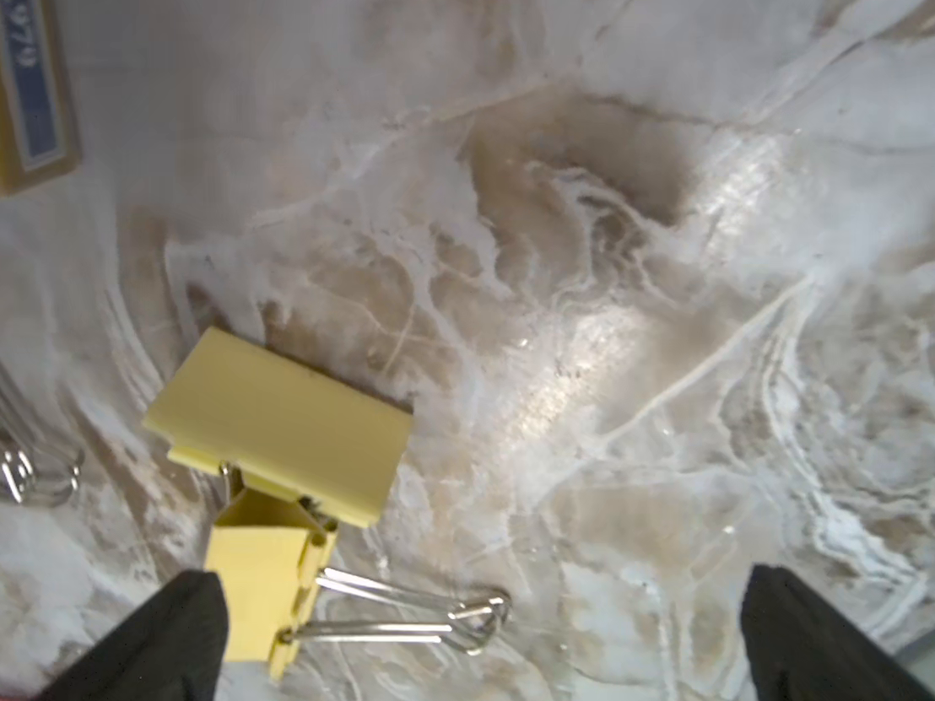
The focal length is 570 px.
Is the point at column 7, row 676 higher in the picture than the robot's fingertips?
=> no
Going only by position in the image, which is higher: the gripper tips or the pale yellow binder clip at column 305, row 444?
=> the pale yellow binder clip at column 305, row 444
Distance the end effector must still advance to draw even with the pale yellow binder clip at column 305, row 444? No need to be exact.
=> 27 millimeters
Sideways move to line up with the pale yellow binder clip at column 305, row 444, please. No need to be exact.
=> 38 millimeters to the left
